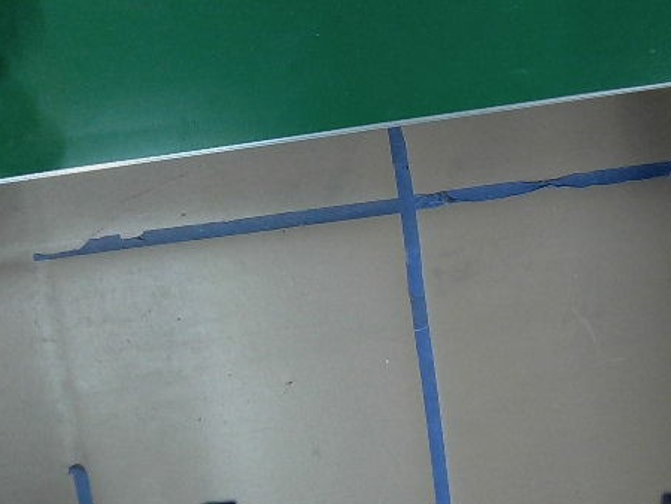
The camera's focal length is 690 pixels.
**camera to pixel (334, 385) distance pls
Tell me briefly.**
Maybe 47.1cm.

**Q: distance between pixel (315, 93) and pixel (521, 495)? Tell me briefly.**
It's about 30.4cm.

**Which is further off, pixel (661, 474) or pixel (315, 93)? Tell me briefly.**
I'd go with pixel (661, 474).

**What's the depth of pixel (260, 181) in this frame? Tell me briefly.**
45.9cm from the camera.

